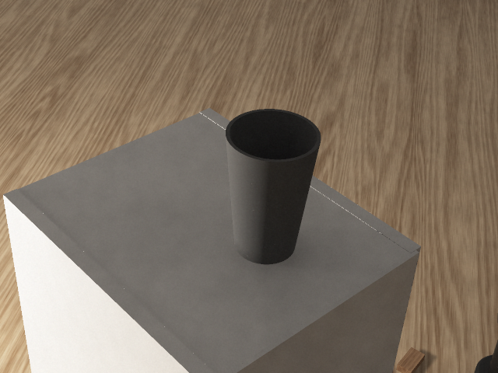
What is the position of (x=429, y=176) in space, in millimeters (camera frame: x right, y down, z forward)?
(379, -22, 1782)

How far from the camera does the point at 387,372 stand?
0.791 metres

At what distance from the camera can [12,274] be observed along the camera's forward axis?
58.49 inches

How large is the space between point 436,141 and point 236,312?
1.331 metres

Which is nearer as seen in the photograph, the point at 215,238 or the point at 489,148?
the point at 215,238

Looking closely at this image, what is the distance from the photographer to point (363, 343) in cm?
72.3

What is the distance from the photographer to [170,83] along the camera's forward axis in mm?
2036

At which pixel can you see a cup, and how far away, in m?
(269, 182), 0.626 m

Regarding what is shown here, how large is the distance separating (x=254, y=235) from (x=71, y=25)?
1722 mm

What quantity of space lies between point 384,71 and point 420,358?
3.153 ft

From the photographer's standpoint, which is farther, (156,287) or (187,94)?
(187,94)

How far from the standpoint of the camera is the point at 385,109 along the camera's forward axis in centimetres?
198.9

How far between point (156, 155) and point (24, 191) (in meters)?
0.128

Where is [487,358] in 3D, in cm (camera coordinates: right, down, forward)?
(37.6, 27.1, 133.6)

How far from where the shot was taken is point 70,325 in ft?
2.429

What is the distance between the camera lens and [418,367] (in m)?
1.360

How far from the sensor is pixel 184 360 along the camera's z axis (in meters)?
0.603

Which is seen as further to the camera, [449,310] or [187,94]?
[187,94]
